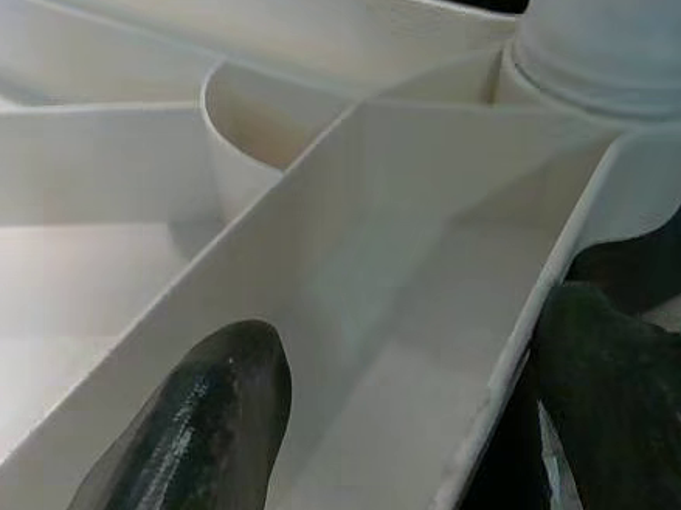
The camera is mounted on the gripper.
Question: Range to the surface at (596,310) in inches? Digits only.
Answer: 3.5

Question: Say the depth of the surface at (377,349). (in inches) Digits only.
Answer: 5.7

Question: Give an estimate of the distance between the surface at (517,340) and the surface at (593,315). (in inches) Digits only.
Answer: 0.6

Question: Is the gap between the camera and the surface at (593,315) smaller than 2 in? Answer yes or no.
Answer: no

